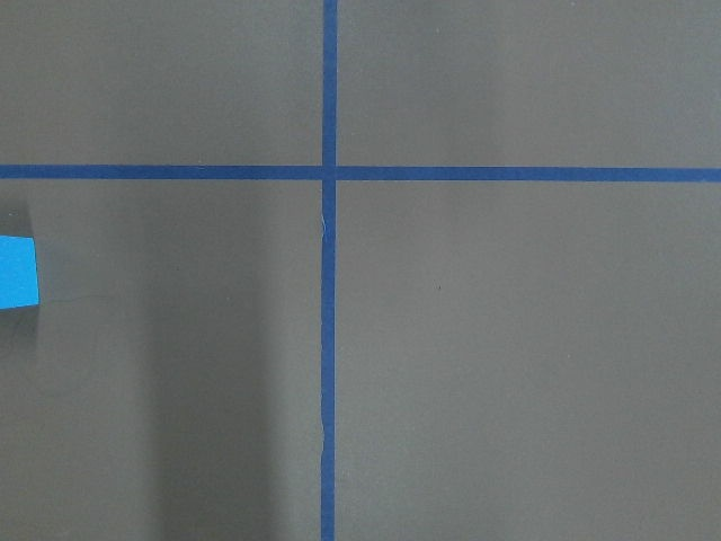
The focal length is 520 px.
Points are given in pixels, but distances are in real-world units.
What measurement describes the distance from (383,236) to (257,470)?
196mm

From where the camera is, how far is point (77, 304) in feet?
1.233

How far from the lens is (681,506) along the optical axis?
0.391 metres

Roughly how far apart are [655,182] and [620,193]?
0.027 meters

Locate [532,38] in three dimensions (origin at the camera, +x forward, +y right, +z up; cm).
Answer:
(37.8, 12.5, 16.7)

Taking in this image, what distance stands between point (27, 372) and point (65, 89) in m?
0.206

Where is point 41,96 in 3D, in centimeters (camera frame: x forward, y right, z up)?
(37.1, -22.9, 12.3)

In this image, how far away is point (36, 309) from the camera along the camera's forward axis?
0.375 metres

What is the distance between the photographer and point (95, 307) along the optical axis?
0.376m

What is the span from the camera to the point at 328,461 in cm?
38.4

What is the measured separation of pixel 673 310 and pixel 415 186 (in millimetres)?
213

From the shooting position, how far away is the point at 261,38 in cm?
37.4

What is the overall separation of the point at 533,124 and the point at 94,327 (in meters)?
0.352

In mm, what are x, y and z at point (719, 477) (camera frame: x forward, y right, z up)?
(391, 271, -158)

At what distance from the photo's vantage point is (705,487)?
1.282 feet

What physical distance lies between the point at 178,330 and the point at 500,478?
0.859 ft

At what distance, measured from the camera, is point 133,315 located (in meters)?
0.377

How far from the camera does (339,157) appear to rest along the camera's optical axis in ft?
1.239
